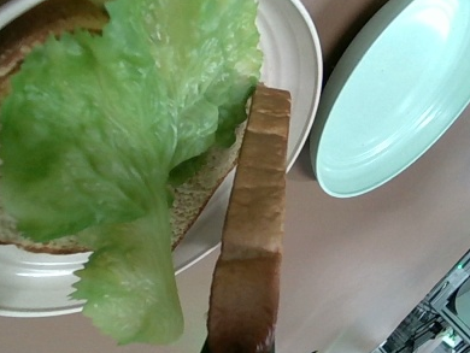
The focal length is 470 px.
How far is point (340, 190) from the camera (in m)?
0.376
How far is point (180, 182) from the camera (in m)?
0.178
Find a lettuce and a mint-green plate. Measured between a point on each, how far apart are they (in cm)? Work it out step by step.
Lettuce: pixel (112, 115), depth ≈ 14.0 cm
Mint-green plate: pixel (417, 63), depth ≈ 35.6 cm
Offset in the image plane ≈ 17.2 cm
Depth offset = 35.6 - 14.0 = 21.6 cm
Total distance = √(offset in the image plane² + depth offset²) = √(17.2² + 21.6²) = 27.6 cm
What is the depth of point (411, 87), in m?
0.376
